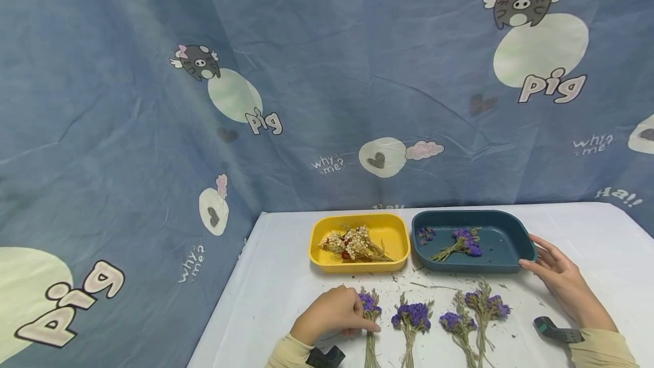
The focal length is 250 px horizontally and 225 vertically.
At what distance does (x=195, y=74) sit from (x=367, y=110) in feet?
1.275

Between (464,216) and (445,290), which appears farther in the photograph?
(464,216)

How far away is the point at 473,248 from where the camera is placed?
23.00 inches

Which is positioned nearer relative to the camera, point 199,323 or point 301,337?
point 301,337

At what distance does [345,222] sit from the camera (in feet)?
2.270

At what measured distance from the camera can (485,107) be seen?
0.532 metres

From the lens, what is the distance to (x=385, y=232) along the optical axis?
67.4cm

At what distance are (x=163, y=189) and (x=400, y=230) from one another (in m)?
0.549

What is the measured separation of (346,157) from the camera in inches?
25.46

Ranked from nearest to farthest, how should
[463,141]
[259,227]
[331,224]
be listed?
[463,141]
[331,224]
[259,227]

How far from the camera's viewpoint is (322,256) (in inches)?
25.70

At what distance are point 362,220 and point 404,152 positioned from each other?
232 millimetres

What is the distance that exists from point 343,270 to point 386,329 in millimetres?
163

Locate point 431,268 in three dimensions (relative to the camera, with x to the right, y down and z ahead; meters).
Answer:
(0.225, 0.220, 0.576)

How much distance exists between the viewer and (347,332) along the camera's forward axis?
18.76 inches

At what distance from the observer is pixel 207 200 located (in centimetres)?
56.8

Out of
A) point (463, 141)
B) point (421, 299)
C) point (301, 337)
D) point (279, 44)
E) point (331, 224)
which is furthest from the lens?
point (331, 224)

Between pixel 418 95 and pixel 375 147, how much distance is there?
15.3cm

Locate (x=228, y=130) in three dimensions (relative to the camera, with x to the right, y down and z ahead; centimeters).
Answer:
(-28.2, -15.5, 65.2)

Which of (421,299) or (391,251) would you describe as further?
(391,251)

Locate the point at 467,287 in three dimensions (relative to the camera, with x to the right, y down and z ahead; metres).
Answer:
(0.284, 0.247, 0.530)

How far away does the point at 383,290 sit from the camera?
56.1 cm

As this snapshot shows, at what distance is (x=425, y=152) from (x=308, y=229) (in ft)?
1.359
